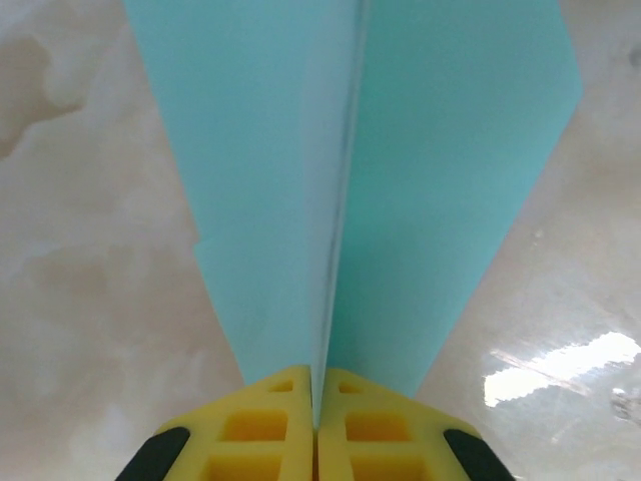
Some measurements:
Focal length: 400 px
[request] Quick one: depth of the spot at pixel (328, 420) (cm)? Format: JSON
[reply] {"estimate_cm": 6.6}
[request] Quick one: depth of the paper seen at (441, 150) (cm)? Format: JSON
[reply] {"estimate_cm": 9.2}
[request] Quick one: depth of the spot at pixel (501, 33) (cm)? Format: JSON
[reply] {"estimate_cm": 8.8}
[request] Quick one: depth of the table seen at (70, 301) (cm)? Format: JSON
[reply] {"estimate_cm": 10.9}
[request] Quick one: depth of the spot at pixel (233, 329) (cm)? Format: JSON
[reply] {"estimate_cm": 10.3}
[request] Quick one: depth of the spot at pixel (516, 78) (cm)? Format: JSON
[reply] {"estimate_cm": 8.9}
[request] Say how far the paper seen at (441, 150) is from the table seen at (70, 301). I need it in cm. Format: JSON
[reply] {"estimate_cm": 10.6}
[request] What's the range from the camera to the spot at pixel (535, 261) (cm)? Format: JSON
[reply] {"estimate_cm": 9.1}
